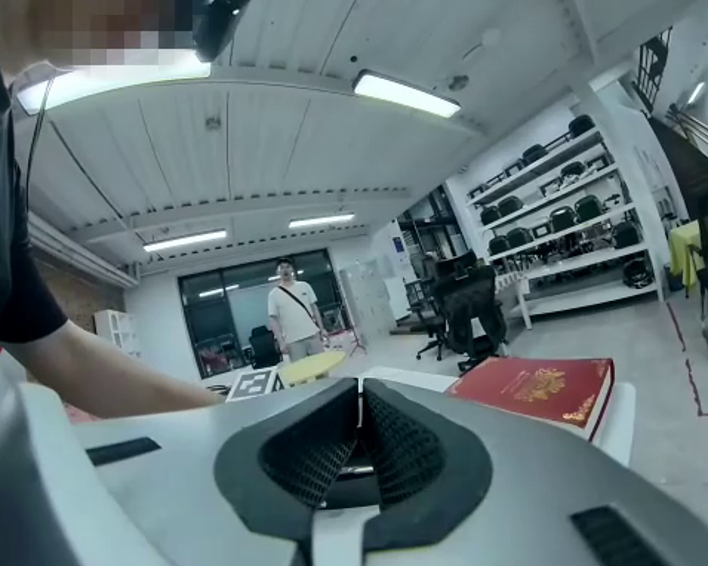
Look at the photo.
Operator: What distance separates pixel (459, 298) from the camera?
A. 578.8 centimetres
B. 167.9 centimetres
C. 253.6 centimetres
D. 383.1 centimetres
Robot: B
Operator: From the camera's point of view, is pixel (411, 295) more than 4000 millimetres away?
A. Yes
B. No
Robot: A
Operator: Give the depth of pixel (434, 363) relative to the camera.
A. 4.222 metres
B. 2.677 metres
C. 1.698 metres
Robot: B
